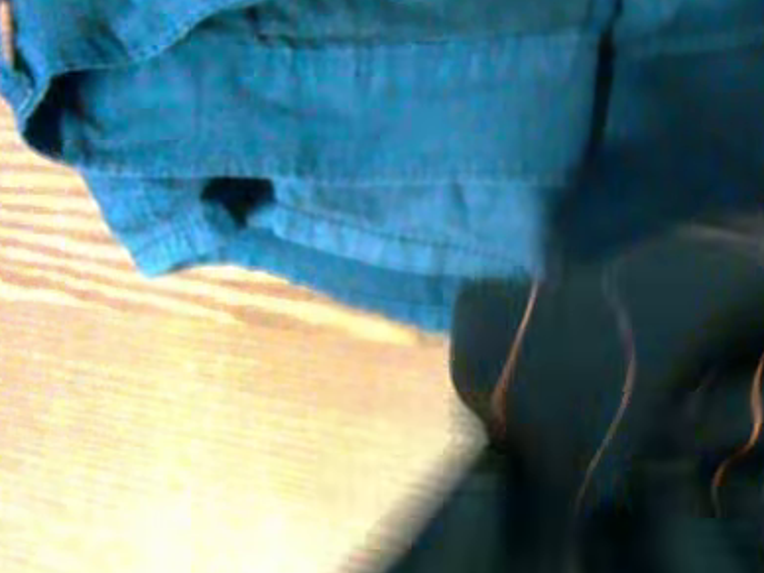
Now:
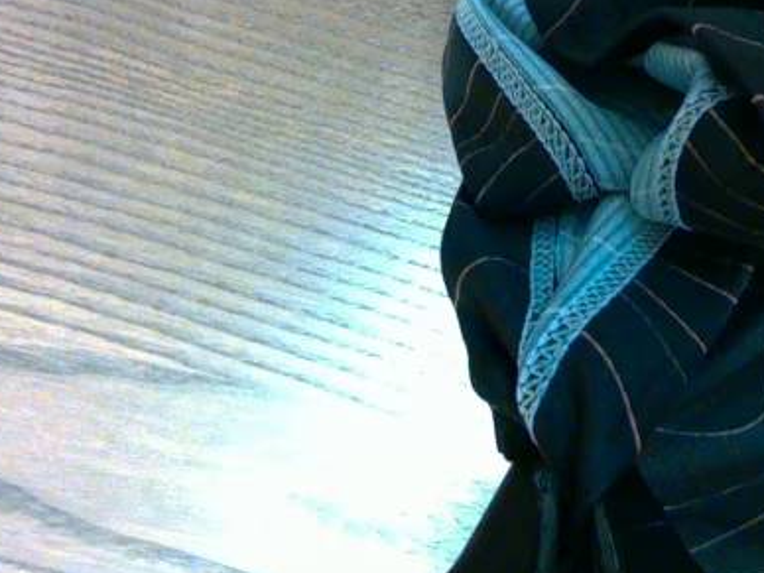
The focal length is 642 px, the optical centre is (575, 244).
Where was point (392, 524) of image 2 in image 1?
out of view
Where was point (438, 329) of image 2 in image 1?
out of view
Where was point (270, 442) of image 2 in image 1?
out of view
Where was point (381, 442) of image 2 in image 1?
out of view
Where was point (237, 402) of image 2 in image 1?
out of view
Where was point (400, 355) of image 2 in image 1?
out of view
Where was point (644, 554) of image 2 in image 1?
on the gripper
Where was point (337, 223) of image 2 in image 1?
out of view
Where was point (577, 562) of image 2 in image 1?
on the gripper
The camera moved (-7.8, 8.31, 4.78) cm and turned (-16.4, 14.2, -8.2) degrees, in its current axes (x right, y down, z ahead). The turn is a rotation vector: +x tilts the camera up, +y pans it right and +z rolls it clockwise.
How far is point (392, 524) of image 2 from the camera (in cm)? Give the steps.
Match in image 1: out of view, so can't triangulate
Depth ~ 21.0 cm
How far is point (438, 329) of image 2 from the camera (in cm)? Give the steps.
Match in image 1: out of view, so can't triangulate
Depth ~ 19.7 cm
